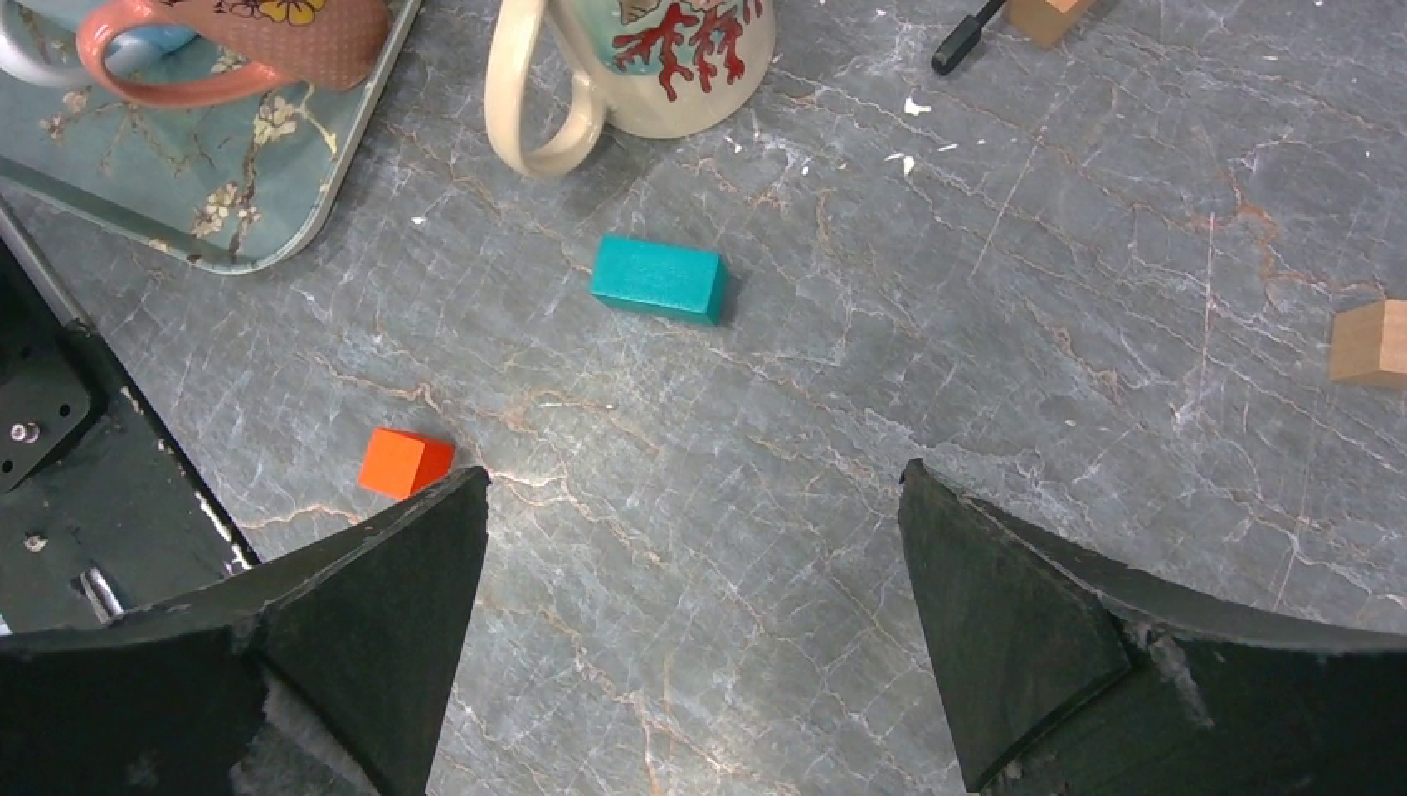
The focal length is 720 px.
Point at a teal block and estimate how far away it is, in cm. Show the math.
Pixel: (661, 281)
Edge pixels: (594, 269), (724, 290)
Apparent size = sqrt((724 - 594)^2 + (290 - 269)^2) = 132 px
True size ≈ 5.3 cm
Distance = focal length * true size / apparent size = 720 * 5.3 / 132 = 28.9 cm
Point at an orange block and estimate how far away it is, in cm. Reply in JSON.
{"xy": [407, 460], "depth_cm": 29.4}
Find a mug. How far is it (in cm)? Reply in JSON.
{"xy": [666, 57], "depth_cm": 26.4}
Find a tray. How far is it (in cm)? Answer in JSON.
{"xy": [213, 181], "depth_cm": 35.1}
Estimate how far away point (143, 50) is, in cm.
35.3
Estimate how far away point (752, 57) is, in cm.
29.3
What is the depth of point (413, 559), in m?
0.11
